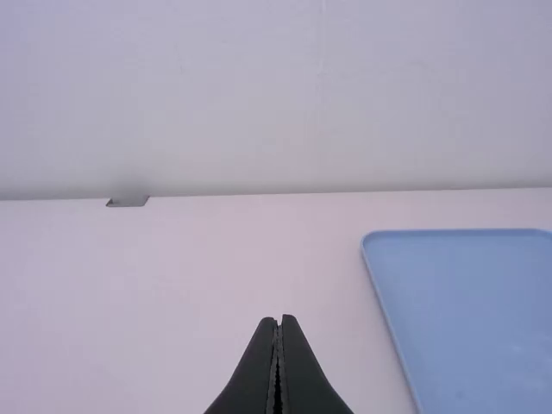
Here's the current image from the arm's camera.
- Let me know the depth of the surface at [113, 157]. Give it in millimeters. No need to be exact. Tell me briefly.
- The camera depth at the surface at [113, 157] is 564 millimetres.
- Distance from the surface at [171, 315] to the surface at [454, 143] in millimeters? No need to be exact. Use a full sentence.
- From the surface at [454, 143] to the surface at [171, 315] it is 498 millimetres.
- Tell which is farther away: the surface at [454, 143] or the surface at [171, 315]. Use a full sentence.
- Of the pair the surface at [454, 143] and the surface at [171, 315], the one farther out is the surface at [454, 143].
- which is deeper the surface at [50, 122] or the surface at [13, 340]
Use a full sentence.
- Looking at the surface at [50, 122] and the surface at [13, 340], the one further back is the surface at [50, 122].
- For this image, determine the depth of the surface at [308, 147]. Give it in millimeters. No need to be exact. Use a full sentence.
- The distance from the camera to the surface at [308, 147] is 555 millimetres.
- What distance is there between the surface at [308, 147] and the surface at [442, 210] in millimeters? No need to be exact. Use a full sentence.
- The 3D distance between the surface at [308, 147] and the surface at [442, 210] comes to 233 millimetres.
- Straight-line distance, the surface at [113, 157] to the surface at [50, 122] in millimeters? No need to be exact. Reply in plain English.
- Straight-line distance, the surface at [113, 157] to the surface at [50, 122]: 105 millimetres.
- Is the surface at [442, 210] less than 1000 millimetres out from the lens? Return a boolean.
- true
